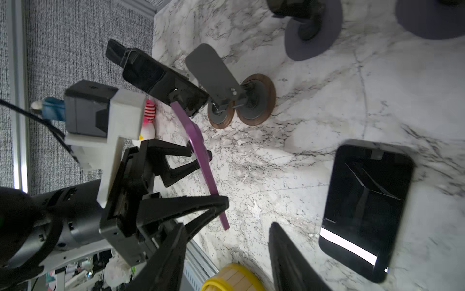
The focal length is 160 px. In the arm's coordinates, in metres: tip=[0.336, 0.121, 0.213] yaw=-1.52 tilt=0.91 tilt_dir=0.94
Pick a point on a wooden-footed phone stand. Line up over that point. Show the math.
Wooden-footed phone stand: pixel (213, 73)
Spot straight below the gripper: (320, 181)
Gap right in the picture ≈ -0.112 m
Gap up in the picture ≈ 0.151 m
Picture right, in the arm's axes = (cos(yaw), sin(yaw)) = (cos(-1.52), sin(-1.52)) = (0.051, -0.999)
Picture up, in the arm's axes = (-sin(yaw), cos(yaw)) = (0.999, 0.051)
Move = gap right * picture right + gap up * picture up = -0.112 * (0.051, -0.999) + 0.151 * (0.999, 0.051) = (0.145, 0.120) m
Target = tip + move = (0.336, 0.121) + (0.145, 0.120) = (0.481, 0.241) m
Length of the move = sqrt(0.145^2 + 0.120^2) = 0.188 m
Lined up to begin with (within 0.02 m)? 0.188 >= 0.02, so no
